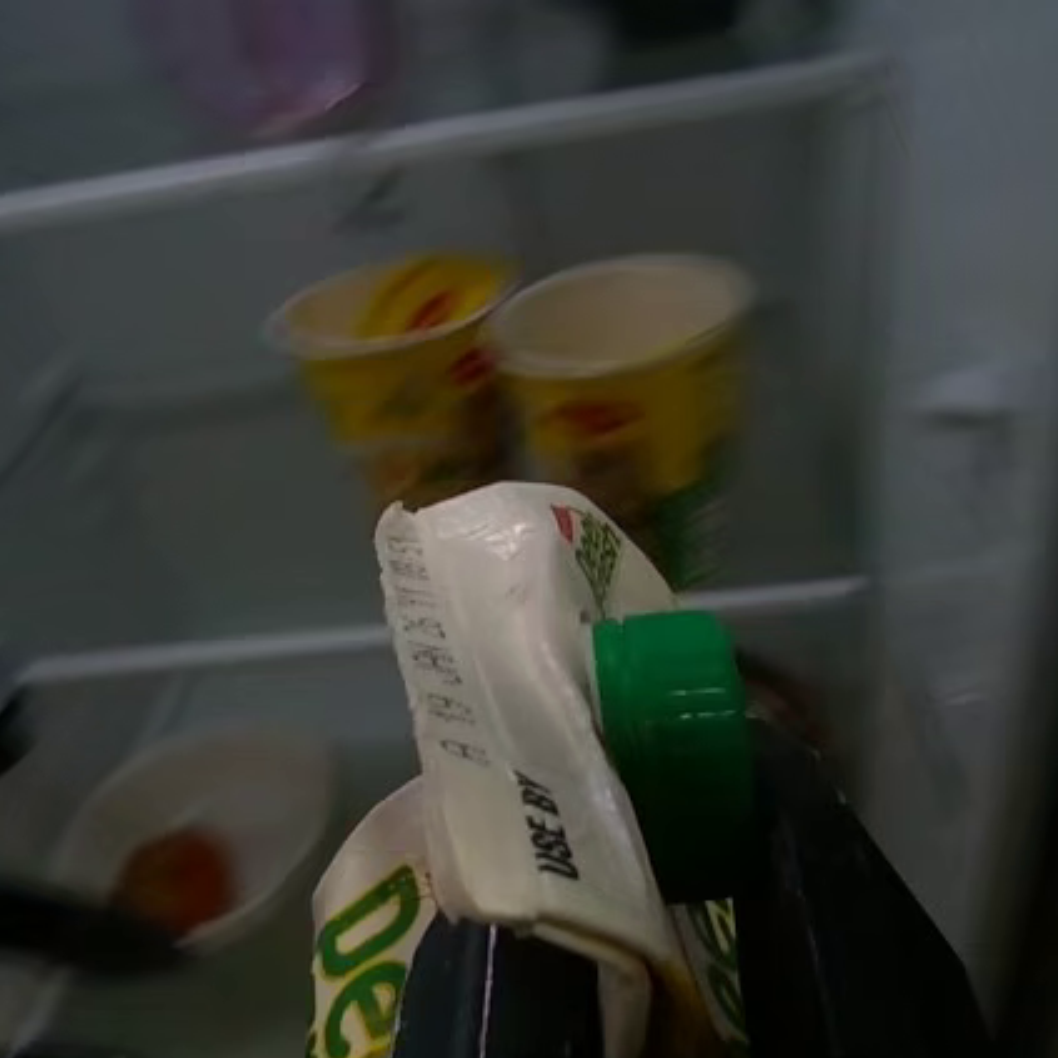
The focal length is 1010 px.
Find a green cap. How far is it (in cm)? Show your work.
Pixel: (669, 744)
Opposite edges: (660, 614), (699, 902)
Apparent span = sqrt((699 - 660)**2 + (902 - 614)**2) = 291 px
Actual span ~ 2.6 cm
Distance = focal length * actual span / apparent span = 1010 * 2.6 / 291 = 9.0 cm
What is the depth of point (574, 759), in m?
0.079
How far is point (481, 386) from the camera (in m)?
0.365
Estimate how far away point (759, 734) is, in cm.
9.0
